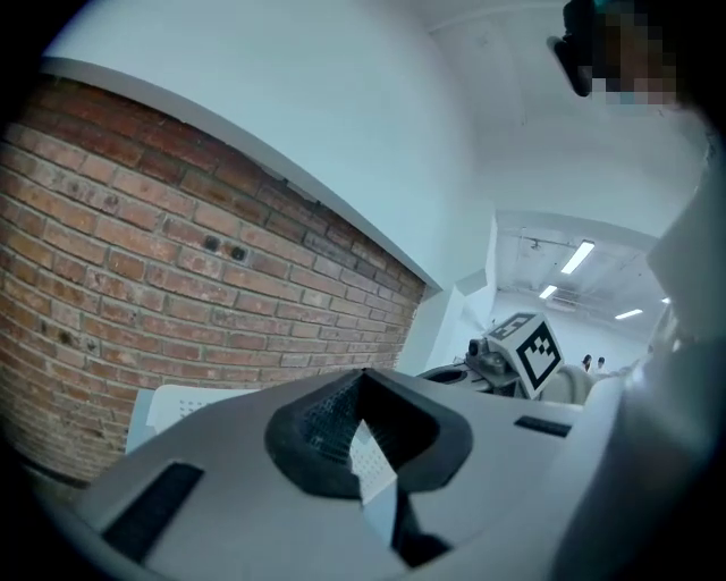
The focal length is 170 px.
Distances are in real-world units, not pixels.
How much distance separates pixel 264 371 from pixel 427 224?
87.7cm

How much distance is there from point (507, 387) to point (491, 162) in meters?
1.815

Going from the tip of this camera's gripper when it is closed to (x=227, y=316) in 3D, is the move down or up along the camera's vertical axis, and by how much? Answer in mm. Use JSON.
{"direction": "down", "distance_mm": 26}

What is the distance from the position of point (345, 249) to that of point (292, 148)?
37.8cm

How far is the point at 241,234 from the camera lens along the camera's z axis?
0.379 m

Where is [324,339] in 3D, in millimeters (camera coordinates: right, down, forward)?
(-144, 209, 646)

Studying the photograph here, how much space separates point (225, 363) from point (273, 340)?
0.542ft

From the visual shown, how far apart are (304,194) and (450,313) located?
1108 millimetres

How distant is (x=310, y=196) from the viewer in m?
0.479

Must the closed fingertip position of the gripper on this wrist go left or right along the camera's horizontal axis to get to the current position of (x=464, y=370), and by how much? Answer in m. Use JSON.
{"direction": "right", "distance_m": 0.118}

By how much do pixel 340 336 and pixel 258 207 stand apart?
1.826ft

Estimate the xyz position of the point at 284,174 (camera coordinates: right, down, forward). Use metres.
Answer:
(-0.194, -0.282, 0.362)

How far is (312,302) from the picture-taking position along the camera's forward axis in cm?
57.5

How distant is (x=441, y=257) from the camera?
92.4 centimetres

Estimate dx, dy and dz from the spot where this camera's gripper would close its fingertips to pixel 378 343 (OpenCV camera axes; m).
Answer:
(0.083, 0.257, 0.795)

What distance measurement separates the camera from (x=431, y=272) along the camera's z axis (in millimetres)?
866

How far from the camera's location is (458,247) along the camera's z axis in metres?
1.040

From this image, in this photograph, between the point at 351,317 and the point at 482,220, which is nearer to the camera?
the point at 351,317

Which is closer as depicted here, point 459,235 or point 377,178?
point 377,178

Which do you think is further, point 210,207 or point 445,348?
point 445,348

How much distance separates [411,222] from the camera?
638mm

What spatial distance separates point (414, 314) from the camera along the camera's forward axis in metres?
1.140

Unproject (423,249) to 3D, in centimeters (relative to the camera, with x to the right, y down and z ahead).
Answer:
(28.5, -17.3, 75.3)

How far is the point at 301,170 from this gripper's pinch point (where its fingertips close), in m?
0.408

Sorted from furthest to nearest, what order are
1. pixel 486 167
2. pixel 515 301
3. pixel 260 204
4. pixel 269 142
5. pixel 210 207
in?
pixel 515 301 > pixel 486 167 > pixel 260 204 > pixel 210 207 > pixel 269 142

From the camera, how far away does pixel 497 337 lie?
0.162 metres

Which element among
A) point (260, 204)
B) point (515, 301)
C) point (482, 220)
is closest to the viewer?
point (260, 204)
